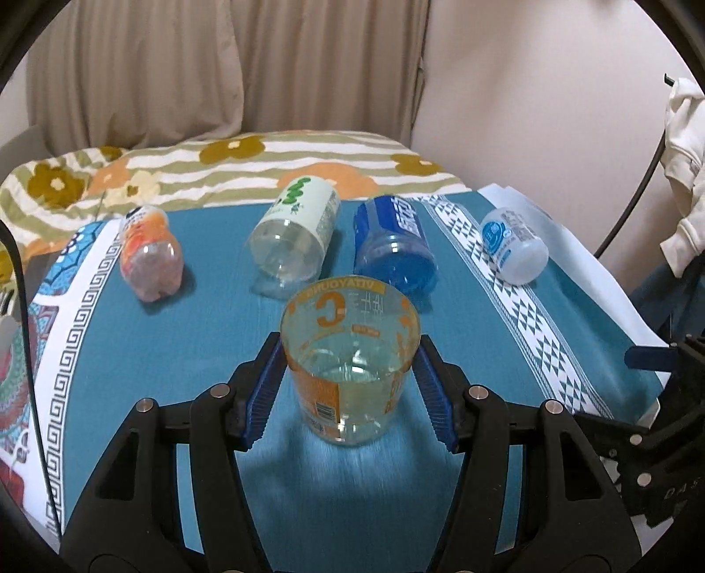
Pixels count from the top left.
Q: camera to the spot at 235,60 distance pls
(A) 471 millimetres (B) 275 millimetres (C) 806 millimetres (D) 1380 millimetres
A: C
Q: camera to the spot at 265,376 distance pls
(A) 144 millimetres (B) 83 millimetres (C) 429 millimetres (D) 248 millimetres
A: B
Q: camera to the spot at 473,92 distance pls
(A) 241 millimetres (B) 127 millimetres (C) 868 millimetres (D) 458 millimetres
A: C
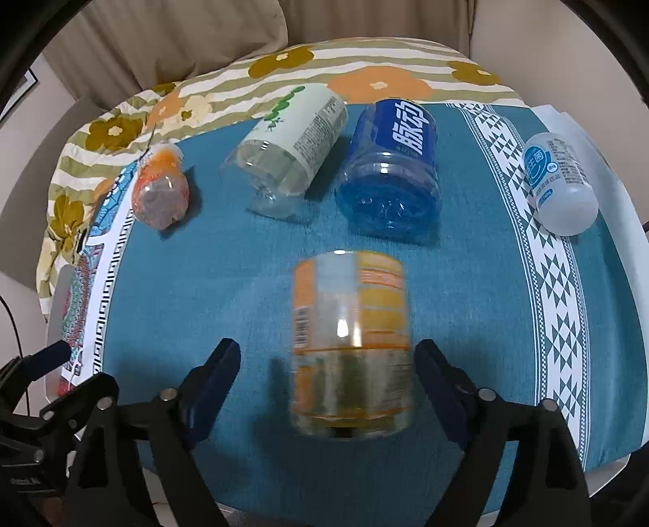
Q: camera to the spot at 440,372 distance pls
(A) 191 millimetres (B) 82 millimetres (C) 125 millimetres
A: B
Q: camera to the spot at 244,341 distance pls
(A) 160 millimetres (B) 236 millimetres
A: A
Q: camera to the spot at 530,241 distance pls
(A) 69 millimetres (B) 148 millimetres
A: B
